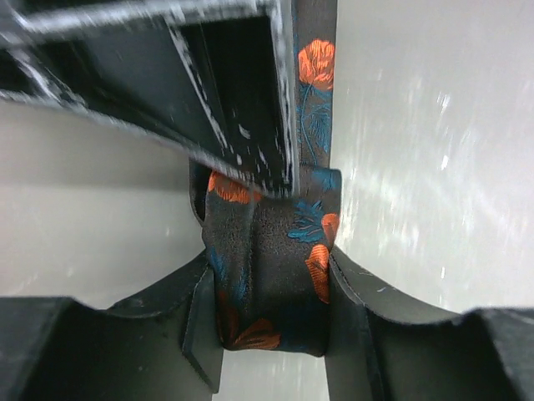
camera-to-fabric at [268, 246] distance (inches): 4.2
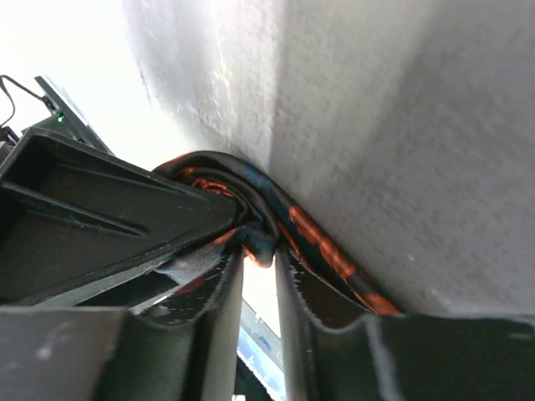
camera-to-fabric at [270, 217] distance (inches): 5.1
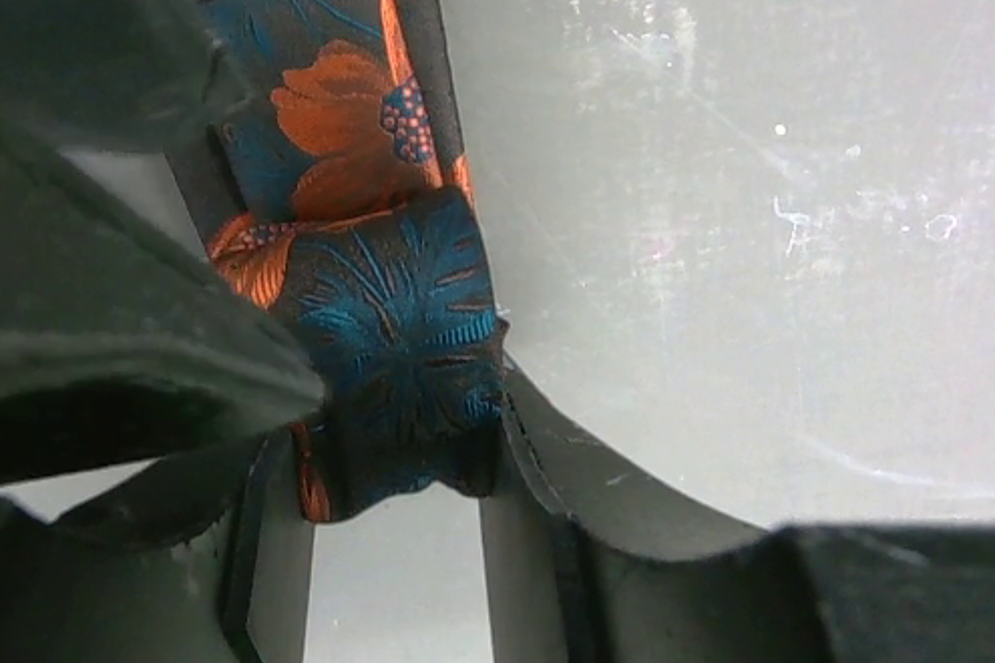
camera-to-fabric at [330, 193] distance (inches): 5.0
